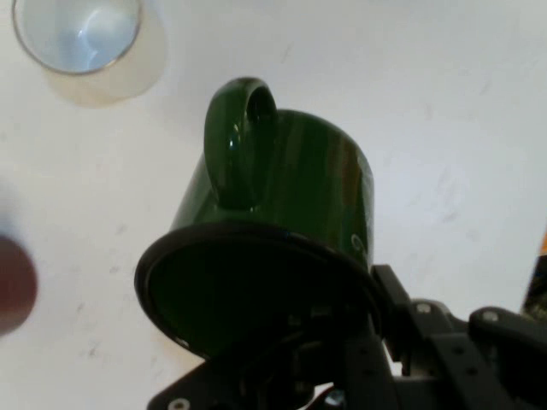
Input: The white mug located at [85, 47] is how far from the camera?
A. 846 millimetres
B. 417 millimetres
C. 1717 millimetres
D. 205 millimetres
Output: B. 417 millimetres
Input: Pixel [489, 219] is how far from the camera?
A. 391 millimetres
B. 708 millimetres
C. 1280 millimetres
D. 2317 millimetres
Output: A. 391 millimetres
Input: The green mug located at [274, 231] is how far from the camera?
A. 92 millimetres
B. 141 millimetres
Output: B. 141 millimetres
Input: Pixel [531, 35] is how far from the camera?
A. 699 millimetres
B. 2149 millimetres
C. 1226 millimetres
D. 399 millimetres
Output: D. 399 millimetres
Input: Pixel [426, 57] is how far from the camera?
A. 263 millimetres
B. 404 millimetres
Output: B. 404 millimetres
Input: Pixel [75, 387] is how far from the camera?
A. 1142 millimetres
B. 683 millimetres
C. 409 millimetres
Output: C. 409 millimetres
